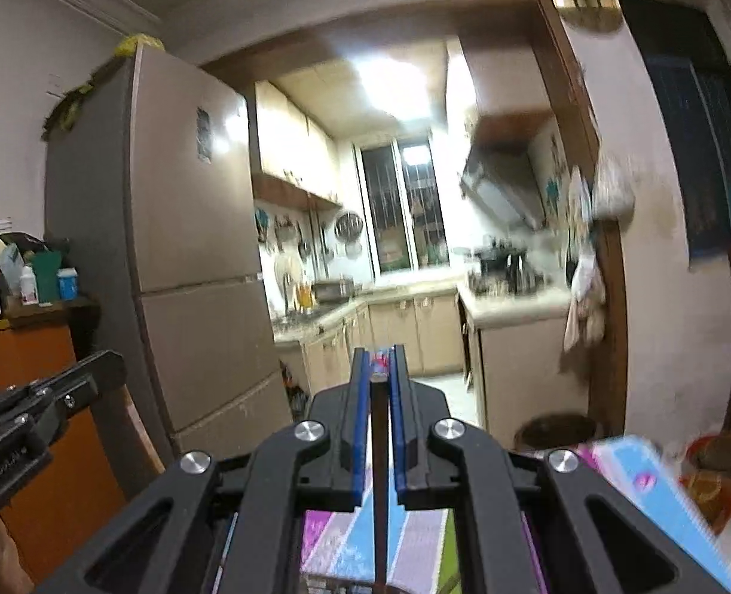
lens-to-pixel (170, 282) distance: 845 mm
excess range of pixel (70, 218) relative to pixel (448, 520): 398 mm
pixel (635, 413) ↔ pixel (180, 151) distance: 1892 mm
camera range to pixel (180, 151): 888 mm
